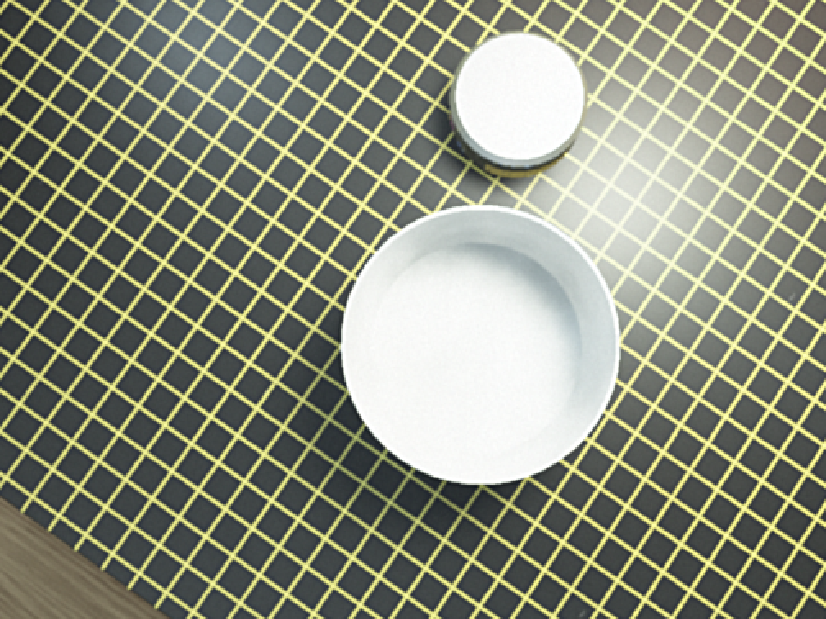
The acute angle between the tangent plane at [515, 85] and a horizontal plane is 0°.
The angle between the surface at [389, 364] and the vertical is 90°.
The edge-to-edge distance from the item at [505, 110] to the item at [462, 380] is 39 millimeters.
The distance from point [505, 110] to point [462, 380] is 168 millimeters.
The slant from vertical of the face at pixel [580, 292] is 7°.
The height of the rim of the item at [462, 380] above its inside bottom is 71 millimeters.
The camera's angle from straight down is 5°.
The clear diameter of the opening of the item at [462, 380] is 145 millimeters.
